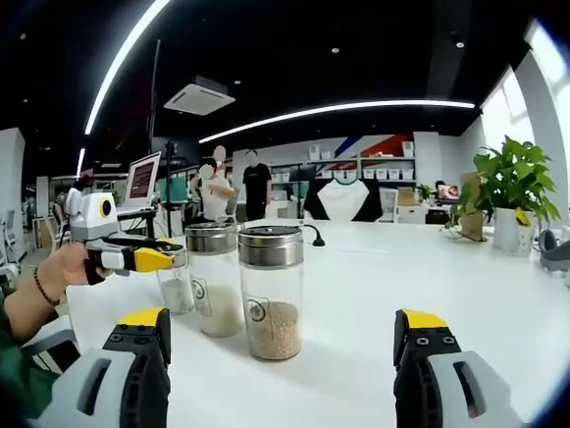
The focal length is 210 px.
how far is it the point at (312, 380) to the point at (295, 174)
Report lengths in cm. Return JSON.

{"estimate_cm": 415.5}

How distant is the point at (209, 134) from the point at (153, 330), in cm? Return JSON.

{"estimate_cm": 512.9}

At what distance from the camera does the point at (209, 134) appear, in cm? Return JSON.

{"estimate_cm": 448.4}

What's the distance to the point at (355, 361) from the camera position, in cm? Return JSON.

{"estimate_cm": 14.8}

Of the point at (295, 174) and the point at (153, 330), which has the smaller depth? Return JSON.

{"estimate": "point at (153, 330)"}

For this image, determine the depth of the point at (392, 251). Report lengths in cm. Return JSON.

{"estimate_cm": 50.2}

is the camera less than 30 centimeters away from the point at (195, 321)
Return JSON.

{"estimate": true}

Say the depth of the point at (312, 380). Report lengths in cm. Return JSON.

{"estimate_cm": 13.1}

